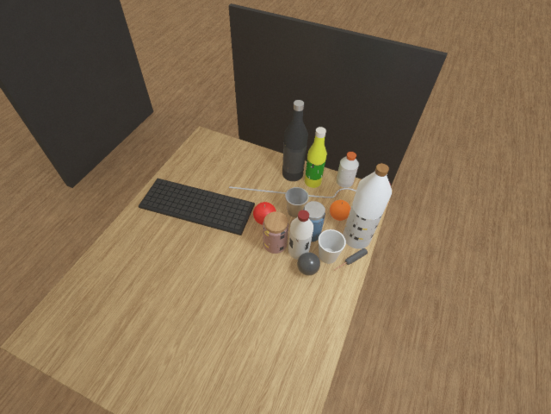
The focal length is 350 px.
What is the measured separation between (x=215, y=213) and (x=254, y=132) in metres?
0.764

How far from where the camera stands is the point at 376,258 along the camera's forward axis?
178.7 centimetres

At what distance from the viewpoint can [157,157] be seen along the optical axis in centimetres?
218.8

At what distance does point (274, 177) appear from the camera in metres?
1.260

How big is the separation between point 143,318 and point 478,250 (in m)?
1.659

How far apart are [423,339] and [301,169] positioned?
0.957 metres

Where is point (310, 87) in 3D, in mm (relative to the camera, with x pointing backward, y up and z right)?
(-1458, 492, 144)

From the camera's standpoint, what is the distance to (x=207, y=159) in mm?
1308

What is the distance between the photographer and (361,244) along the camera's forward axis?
1066 millimetres

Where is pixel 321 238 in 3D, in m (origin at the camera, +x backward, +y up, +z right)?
(-1.029, -0.092, 0.134)

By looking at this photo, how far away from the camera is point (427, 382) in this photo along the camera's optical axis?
1.440 metres

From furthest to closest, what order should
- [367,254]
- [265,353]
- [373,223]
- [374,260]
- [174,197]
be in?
[374,260], [174,197], [367,254], [373,223], [265,353]

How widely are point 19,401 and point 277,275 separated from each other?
1189mm

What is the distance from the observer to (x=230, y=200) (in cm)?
117.0

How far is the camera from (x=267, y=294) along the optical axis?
99.0 cm

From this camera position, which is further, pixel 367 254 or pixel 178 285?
pixel 367 254

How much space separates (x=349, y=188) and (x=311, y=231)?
1.106 feet

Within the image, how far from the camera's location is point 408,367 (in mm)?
1473

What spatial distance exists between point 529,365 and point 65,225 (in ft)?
7.480

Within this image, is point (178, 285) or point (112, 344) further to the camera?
point (178, 285)

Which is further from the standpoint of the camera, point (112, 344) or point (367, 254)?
point (367, 254)

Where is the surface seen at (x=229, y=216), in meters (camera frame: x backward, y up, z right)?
(-1.131, -0.032, -0.147)

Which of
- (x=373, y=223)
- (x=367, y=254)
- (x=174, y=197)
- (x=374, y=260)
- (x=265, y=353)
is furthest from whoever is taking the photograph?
(x=374, y=260)
